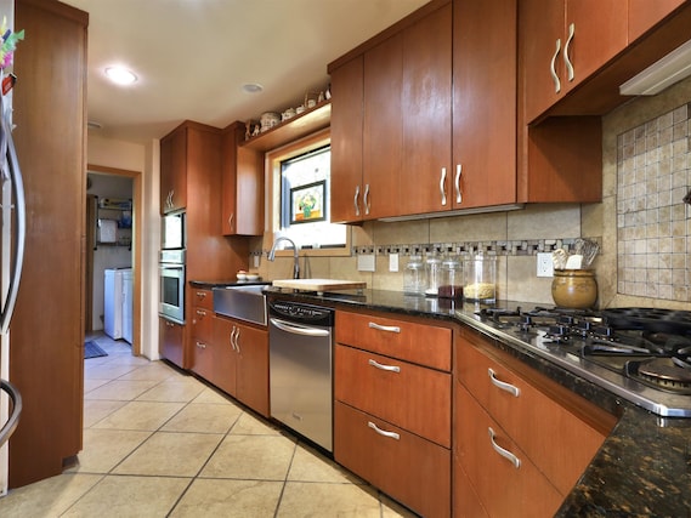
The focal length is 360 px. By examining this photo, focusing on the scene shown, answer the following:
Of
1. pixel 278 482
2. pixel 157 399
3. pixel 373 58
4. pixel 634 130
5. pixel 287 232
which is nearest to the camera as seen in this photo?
pixel 634 130

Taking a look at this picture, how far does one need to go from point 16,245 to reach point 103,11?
1.46 meters

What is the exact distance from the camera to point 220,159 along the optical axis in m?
3.47

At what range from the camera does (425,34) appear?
5.89ft

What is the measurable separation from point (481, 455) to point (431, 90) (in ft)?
5.17

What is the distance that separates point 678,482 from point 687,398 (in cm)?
26

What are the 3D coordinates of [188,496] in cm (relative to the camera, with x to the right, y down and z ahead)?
(-71, 108, 159)

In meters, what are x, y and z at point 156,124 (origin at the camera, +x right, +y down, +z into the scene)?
(-1.81, -1.28, 3.33)

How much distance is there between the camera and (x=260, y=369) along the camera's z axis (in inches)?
91.3

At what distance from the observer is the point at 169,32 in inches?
78.5

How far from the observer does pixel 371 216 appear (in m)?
2.06

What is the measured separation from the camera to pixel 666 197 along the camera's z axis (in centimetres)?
123

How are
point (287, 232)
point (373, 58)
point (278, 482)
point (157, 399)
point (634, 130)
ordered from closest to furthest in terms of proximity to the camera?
point (634, 130), point (278, 482), point (373, 58), point (157, 399), point (287, 232)

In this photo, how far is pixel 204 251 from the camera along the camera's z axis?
3.38 meters

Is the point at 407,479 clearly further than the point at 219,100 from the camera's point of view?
No

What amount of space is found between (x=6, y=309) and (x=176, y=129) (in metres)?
2.85

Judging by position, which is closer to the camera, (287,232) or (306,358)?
(306,358)

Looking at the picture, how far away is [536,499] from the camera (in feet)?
2.74

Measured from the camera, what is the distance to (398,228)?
2.29 meters

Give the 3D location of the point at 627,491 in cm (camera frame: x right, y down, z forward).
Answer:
(26, 21, 34)

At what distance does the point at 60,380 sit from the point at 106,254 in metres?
4.54

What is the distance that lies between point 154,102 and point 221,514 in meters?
2.93
